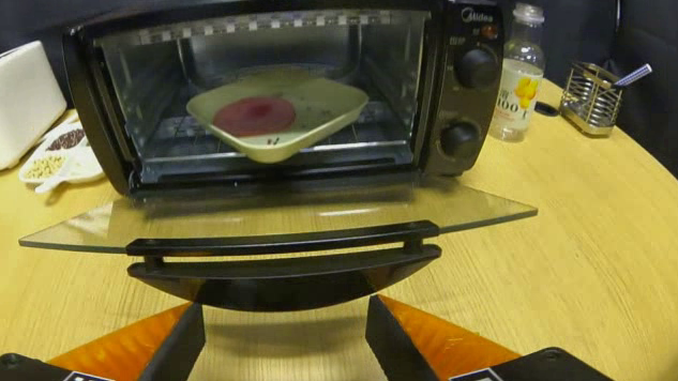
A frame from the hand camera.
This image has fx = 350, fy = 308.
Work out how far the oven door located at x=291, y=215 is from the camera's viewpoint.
27.8 cm
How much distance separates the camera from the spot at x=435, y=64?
22.3 cm
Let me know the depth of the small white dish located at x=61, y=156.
30.8 cm
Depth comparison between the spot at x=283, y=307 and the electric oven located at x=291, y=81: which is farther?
The electric oven located at x=291, y=81
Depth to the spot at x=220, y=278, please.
11.3 cm
